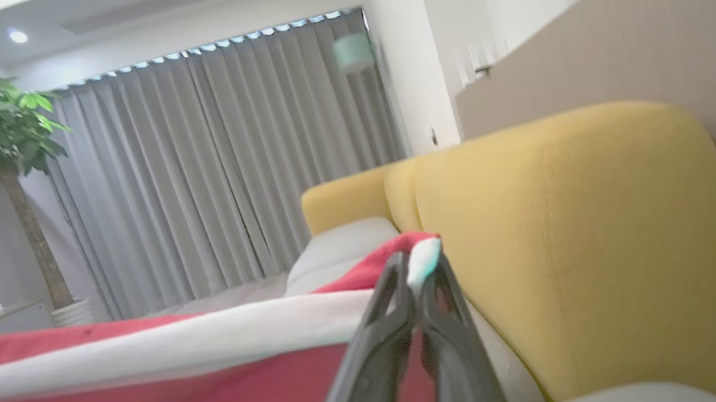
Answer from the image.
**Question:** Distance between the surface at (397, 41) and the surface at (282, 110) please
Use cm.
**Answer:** About 140.9 cm.

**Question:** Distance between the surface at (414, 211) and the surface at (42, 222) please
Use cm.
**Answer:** About 313.5 cm.

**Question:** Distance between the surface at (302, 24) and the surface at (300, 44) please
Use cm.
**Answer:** About 16.8 cm.

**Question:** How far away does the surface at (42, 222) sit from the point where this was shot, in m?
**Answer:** About 3.331 m.

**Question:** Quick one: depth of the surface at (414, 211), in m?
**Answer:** About 1.637 m.

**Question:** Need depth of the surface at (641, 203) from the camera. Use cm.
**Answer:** About 46.8 cm.

